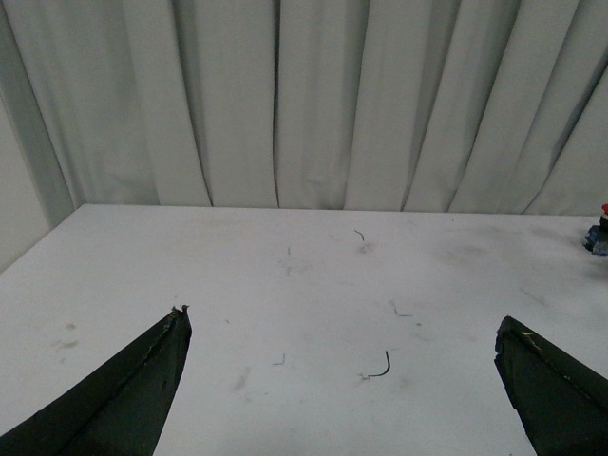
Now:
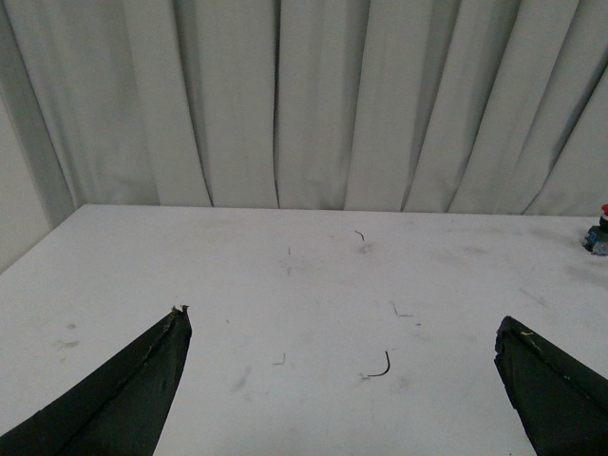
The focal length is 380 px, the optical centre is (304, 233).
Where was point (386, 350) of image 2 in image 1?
[386, 350]
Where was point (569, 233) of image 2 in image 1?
[569, 232]
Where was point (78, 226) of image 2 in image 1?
[77, 226]
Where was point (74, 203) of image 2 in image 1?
[73, 203]
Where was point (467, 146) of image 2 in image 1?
[467, 146]
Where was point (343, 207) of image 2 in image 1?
[343, 207]
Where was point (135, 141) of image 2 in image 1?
[134, 140]
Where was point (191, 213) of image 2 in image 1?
[191, 213]
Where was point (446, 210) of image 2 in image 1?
[446, 210]
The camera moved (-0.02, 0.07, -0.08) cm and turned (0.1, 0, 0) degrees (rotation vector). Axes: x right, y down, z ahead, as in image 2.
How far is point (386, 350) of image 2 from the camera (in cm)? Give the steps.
Same point in image 1: (386, 350)
Lens distortion: small
Corrected for the turn = (386, 350) rotated by (-0.1, 0, 0) degrees = (386, 351)
Disparity in y = 351 - 350 = 1 px, too small to triangulate
Depth ≈ 42.4 cm
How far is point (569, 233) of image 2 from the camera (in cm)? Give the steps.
Same point in image 1: (569, 232)
Lens distortion: small
Corrected for the turn = (569, 232) rotated by (-0.1, 0, 0) degrees = (569, 233)
Disparity in x = 569 - 569 = 0 px, too small to triangulate
Depth ≈ 65.6 cm
